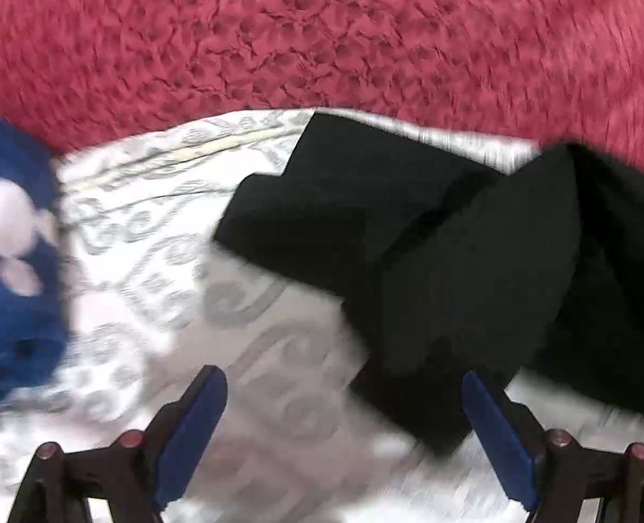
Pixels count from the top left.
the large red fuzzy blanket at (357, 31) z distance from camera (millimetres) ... 211
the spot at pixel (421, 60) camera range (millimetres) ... 229
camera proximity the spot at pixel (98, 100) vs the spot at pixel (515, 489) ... spot at pixel (515, 489)
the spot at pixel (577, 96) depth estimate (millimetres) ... 234
